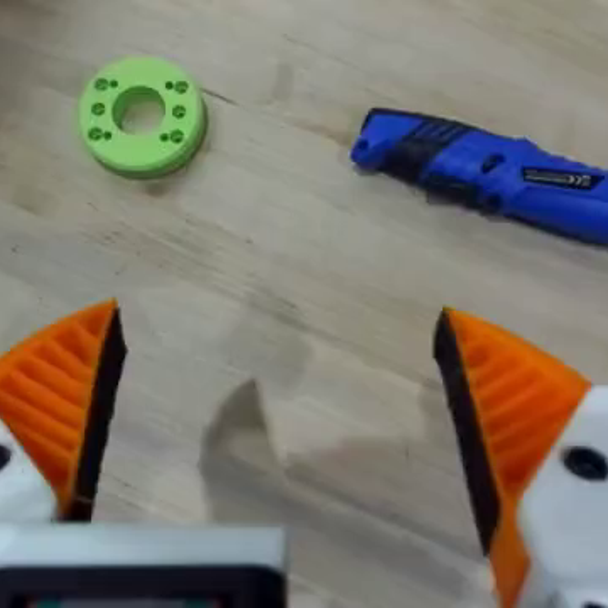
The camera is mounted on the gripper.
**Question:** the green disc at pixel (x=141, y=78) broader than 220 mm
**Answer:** No

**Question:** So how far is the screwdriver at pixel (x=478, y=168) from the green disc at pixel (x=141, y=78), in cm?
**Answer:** 24.2

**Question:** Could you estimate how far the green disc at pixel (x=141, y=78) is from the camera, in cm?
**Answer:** 44.1

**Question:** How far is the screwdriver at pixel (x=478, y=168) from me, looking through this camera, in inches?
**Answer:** 15.7

